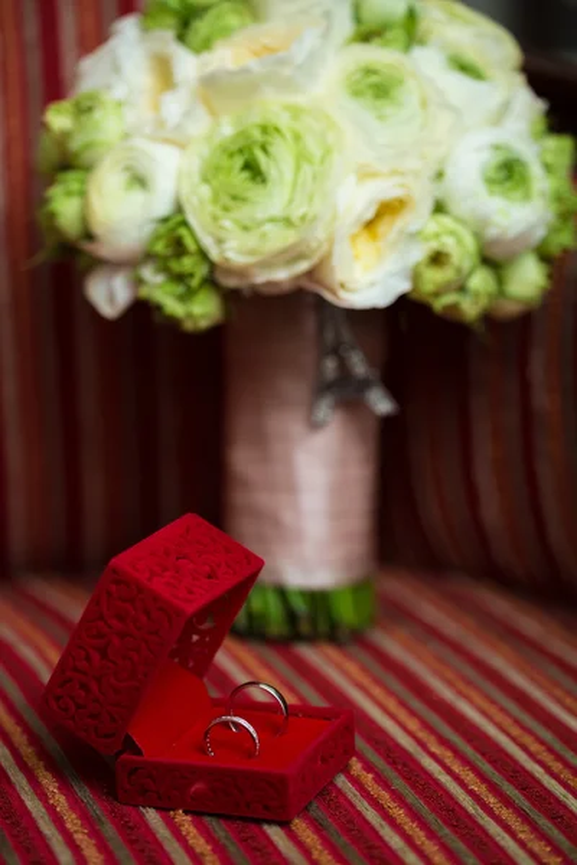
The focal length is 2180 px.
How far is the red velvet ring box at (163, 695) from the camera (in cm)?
78.2
